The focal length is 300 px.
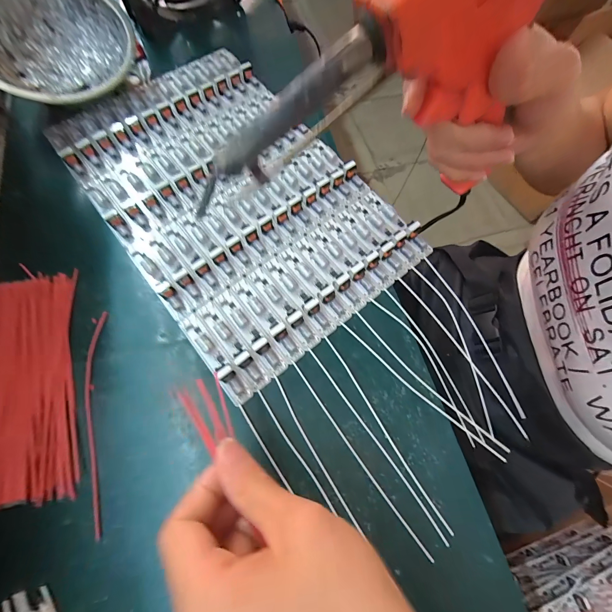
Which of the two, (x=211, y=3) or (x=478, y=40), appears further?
(x=211, y=3)

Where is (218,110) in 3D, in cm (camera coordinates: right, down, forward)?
(-8.4, -18.7, 28.9)

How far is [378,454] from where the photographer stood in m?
0.197

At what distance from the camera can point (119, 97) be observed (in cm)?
29.4

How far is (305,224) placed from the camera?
249 mm

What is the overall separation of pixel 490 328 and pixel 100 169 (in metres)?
0.405

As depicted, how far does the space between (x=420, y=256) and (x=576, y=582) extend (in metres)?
0.473

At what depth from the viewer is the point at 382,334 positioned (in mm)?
223

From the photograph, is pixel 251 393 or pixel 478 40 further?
pixel 251 393

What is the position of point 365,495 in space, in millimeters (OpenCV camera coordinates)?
(37, 119, 189)

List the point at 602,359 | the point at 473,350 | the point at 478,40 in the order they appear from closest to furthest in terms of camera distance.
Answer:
the point at 478,40 → the point at 602,359 → the point at 473,350

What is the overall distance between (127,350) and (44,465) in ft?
0.259

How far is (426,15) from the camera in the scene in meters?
0.114

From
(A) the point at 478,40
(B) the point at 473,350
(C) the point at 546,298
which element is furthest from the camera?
(B) the point at 473,350

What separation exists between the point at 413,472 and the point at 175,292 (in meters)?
0.205

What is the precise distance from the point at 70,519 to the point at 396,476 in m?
0.199

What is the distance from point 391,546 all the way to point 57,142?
40.5 cm

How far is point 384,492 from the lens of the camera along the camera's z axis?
0.190 meters

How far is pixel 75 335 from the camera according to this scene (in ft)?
0.708

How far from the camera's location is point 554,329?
23.5 cm

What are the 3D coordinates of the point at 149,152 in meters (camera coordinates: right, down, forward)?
(-0.139, -0.137, 0.269)

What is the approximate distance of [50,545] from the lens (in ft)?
0.570

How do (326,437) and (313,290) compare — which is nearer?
(326,437)
